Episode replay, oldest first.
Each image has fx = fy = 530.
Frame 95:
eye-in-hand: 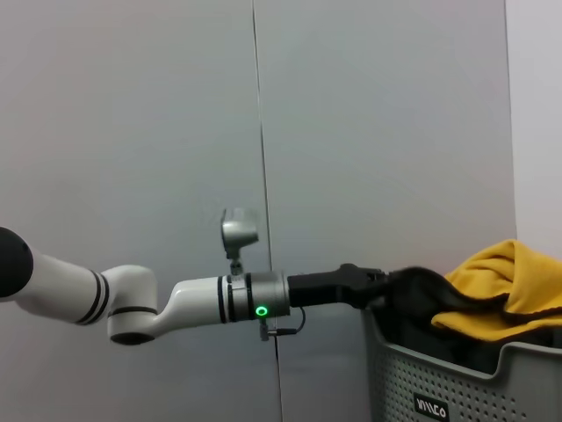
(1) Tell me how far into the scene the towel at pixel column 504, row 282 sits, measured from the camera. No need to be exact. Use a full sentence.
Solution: From the viewpoint of this photo, the towel at pixel column 504, row 282 is 65 cm away.
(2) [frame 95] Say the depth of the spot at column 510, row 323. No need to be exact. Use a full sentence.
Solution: The spot at column 510, row 323 sits 62 cm from the camera.
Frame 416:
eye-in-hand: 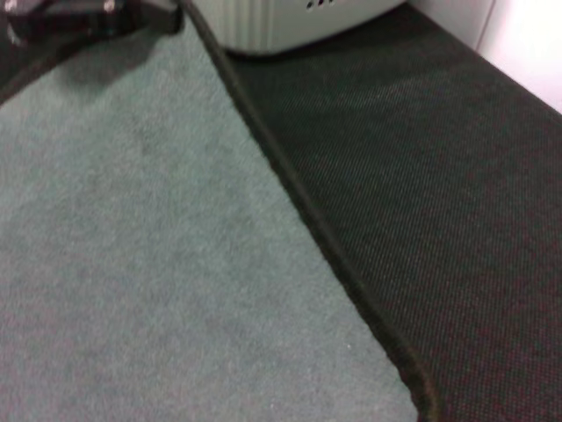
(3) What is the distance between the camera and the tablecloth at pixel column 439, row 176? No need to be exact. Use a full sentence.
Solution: The photo places the tablecloth at pixel column 439, row 176 at a depth of 32 cm.
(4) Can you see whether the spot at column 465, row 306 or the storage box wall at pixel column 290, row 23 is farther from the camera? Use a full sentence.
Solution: Between the spot at column 465, row 306 and the storage box wall at pixel column 290, row 23, the greater distance from the camera belongs to the storage box wall at pixel column 290, row 23.
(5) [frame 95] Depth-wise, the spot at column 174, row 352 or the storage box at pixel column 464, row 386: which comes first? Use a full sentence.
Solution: Measured from the camera, the closer of the spot at column 174, row 352 and the storage box at pixel column 464, row 386 is the storage box at pixel column 464, row 386.
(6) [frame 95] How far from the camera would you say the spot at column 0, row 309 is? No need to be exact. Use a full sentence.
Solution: The distance between the lens and the spot at column 0, row 309 is 66 cm.
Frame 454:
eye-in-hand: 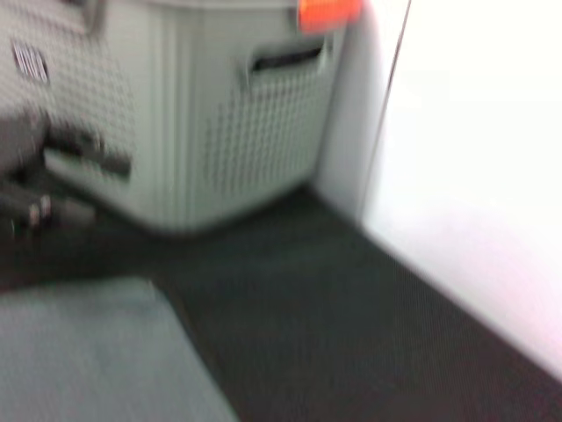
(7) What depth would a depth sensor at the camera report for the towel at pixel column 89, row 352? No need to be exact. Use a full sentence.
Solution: As far as I can tell, the towel at pixel column 89, row 352 is 35 cm from the camera.
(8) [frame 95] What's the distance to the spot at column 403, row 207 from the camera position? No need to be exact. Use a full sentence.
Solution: The z-distance from the camera to the spot at column 403, row 207 is 79 cm.
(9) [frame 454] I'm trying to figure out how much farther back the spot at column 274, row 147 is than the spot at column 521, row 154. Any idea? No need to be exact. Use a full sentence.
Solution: Behind the spot at column 521, row 154, at a greater camera distance, sits the spot at column 274, row 147, by 8 cm.
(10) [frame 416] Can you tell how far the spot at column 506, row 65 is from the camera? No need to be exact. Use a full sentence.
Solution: The spot at column 506, row 65 is at a depth of 44 cm.
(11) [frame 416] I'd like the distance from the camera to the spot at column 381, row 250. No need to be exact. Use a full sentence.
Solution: Seen from the camera, the spot at column 381, row 250 lies at a depth of 28 cm.
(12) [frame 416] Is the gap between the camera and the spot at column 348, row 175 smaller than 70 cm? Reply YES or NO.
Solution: YES.
